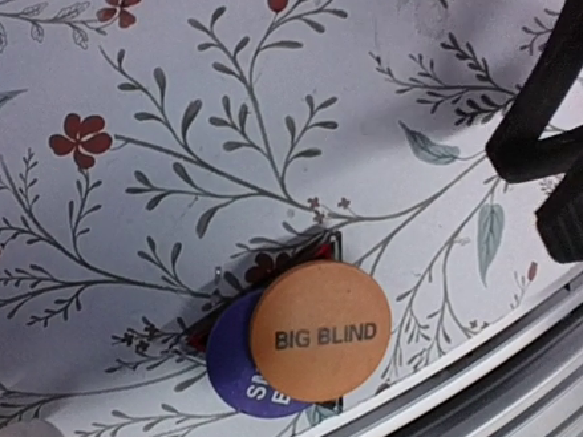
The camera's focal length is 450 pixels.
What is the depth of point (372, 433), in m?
0.176
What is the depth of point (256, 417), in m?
0.161
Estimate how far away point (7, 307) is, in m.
0.138
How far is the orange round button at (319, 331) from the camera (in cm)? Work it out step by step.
Real span ≈ 4.7 cm
Endpoints: (288, 394), (352, 266)
Span in pixels = √((352 - 288)² + (394 - 266)²) = 143 px
Distance = focal length · real span / span in pixels = 450 · 4.7 / 143 = 14.8 cm
